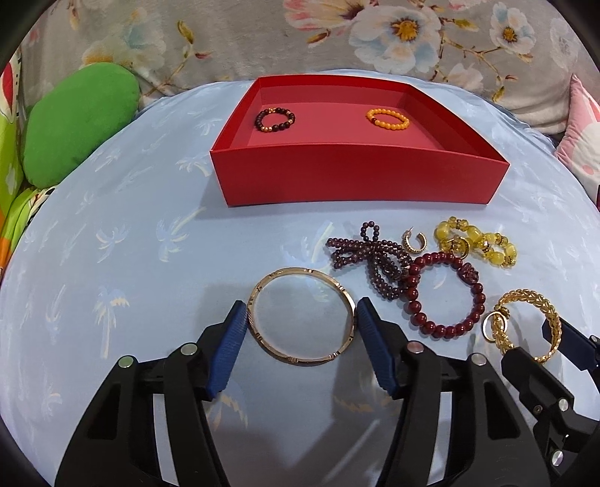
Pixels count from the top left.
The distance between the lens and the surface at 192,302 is 12.5 cm.
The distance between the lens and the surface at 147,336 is 11.1 cm.
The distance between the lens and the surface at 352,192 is 15.9 cm.
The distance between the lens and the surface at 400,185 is 15.3 cm.
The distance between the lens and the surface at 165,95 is 42.4 cm.
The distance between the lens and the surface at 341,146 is 12.8 cm.
